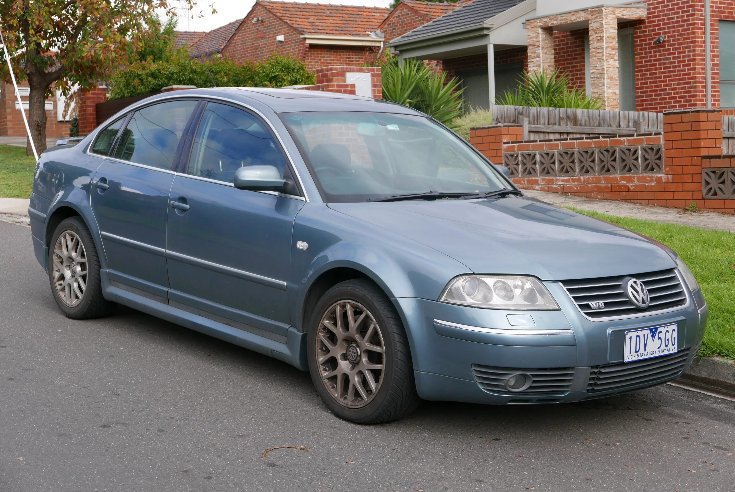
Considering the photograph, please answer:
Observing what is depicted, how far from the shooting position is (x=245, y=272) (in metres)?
4.64

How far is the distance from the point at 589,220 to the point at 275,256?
5.77 feet

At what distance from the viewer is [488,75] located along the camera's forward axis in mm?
22688

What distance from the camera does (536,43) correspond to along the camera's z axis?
19.8m

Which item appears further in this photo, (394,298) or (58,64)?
(58,64)

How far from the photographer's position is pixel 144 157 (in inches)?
222

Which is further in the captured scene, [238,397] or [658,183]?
[658,183]

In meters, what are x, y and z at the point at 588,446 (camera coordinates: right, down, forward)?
(1.04, 0.94, 3.92)

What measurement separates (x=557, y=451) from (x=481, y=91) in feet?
67.2

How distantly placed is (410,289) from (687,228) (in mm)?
5921

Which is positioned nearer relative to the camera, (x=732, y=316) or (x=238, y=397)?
(x=238, y=397)

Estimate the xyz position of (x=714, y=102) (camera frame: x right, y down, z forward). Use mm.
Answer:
(7494, -3091, 18016)

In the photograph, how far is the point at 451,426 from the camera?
13.6ft

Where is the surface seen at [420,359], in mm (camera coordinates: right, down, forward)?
(240, 519, 3812)

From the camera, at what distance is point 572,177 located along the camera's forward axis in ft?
40.3

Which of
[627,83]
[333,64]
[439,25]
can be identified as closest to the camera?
[627,83]

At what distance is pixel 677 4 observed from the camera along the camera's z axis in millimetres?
17938

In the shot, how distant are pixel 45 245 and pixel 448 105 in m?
10.7

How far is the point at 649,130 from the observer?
15.9 meters

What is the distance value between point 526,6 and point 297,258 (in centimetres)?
1839

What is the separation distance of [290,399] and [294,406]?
11cm

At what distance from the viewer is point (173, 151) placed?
5.40 metres

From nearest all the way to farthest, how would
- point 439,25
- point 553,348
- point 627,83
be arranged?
point 553,348 → point 627,83 → point 439,25
